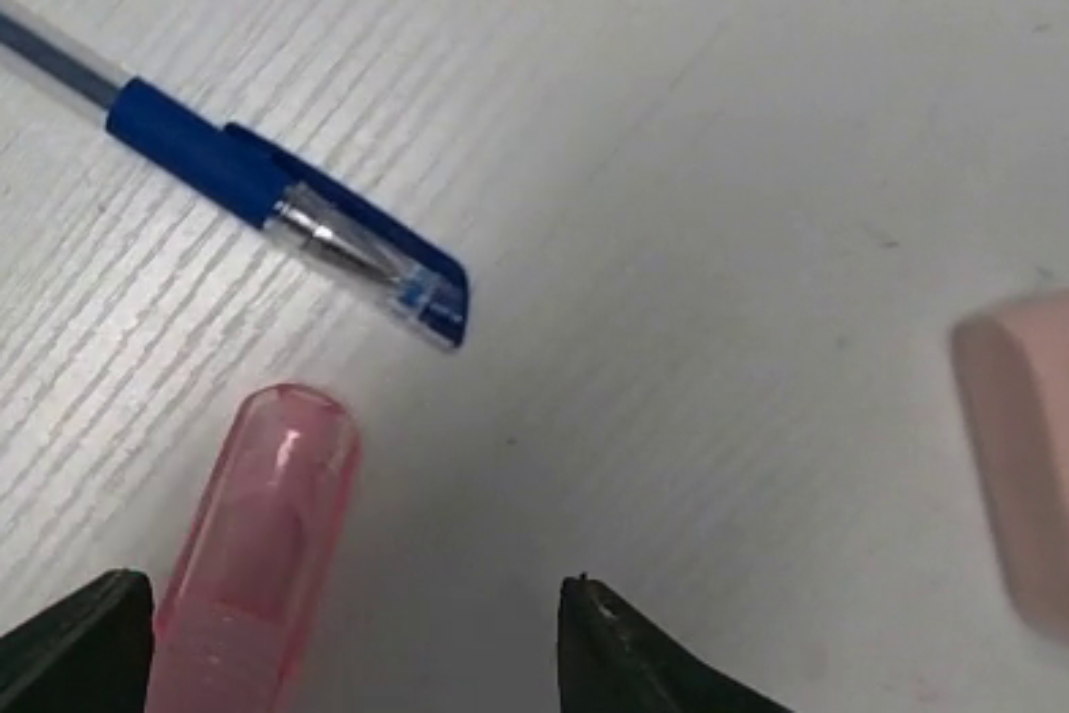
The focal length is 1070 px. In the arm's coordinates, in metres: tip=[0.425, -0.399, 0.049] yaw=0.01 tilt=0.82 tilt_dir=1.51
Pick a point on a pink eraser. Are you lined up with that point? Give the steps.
Pink eraser: at (235, 616)
Going straight down, the gripper lands at: (343, 563)
Error right in the image ≈ -0.018 m
Error up in the image ≈ -0.009 m
Image right, in the arm's axes = (cos(yaw), sin(yaw)) = (cos(0.01), sin(0.01)) = (1.000, 0.010)
Image up, in the arm's axes = (-sin(yaw), cos(yaw)) = (-0.010, 1.000)
Move = error right * image right + error up * image up = -0.018 * (1.000, 0.010) + (-0.009) * (-0.010, 1.000) = (-0.018, -0.009) m
Target = tip + move = (0.425, -0.399) + (-0.018, -0.009) = (0.407, -0.408) m
Length of the move = sqrt((-0.018)^2 + (-0.009)^2) = 0.02012 m
Lined up (within 0.02 m)? 0.02012 >= 0.02, so no
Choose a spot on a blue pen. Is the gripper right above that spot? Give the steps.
Blue pen: at (235, 167)
Going straight down, the gripper lands at: (343, 563)
Error right in the image ≈ -0.017 m
Error up in the image ≈ 0.064 m
Image right, in the arm's axes = (cos(yaw), sin(yaw)) = (cos(0.01), sin(0.01)) = (1.000, 0.010)
Image up, in the arm's axes = (-sin(yaw), cos(yaw)) = (-0.010, 1.000)
Move = error right * image right + error up * image up = -0.017 * (1.000, 0.010) + 0.064 * (-0.010, 1.000) = (-0.018, 0.064) m
Target = tip + move = (0.425, -0.399) + (-0.018, 0.064) = (0.407, -0.335) m
Length of the move = sqrt((-0.018)^2 + 0.064^2) = 0.066 m
Lined up (within 0.02 m)? 0.066 >= 0.02, so no
